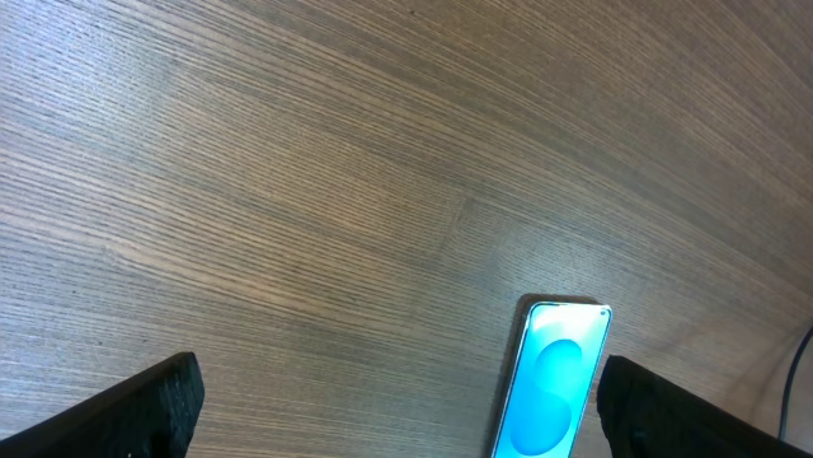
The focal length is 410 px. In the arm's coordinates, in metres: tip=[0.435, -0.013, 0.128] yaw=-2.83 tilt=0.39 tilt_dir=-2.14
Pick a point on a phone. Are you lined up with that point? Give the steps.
Phone: at (563, 332)
Where the gripper would land: (326, 239)
Offset right in the image ≈ 0.160 m
Offset up in the image ≈ -0.076 m
Image right, in the arm's axes = (cos(yaw), sin(yaw)) = (cos(-2.83), sin(-2.83)) = (-0.952, -0.307)
Image up, in the arm's axes = (-sin(yaw), cos(yaw)) = (0.307, -0.952)
Move = offset right × image right + offset up × image up = 0.160 × (-0.952, -0.307) + (-0.076) × (0.307, -0.952) = (-0.176, 0.023) m
Goal = tip + move = (0.435, -0.013) + (-0.176, 0.023) = (0.259, 0.010) m
Length of the move = √((-0.176)² + 0.023²) = 0.177 m
Lined up (within 0.02 m)? 0.177 ≥ 0.02, so no
